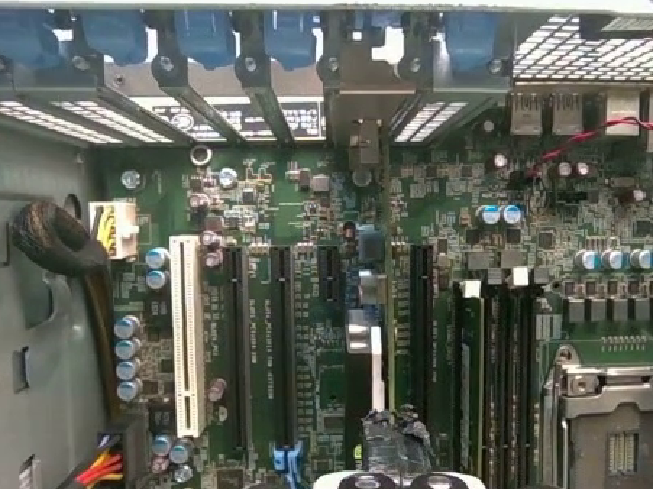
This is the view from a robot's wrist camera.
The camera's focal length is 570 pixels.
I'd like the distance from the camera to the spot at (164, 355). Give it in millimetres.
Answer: 255
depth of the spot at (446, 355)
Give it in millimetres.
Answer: 254
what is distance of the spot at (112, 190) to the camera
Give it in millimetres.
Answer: 254
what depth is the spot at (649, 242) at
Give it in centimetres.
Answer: 25.2
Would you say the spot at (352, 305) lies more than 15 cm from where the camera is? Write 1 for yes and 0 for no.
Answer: 1
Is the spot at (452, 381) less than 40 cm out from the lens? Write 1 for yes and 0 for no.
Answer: 1
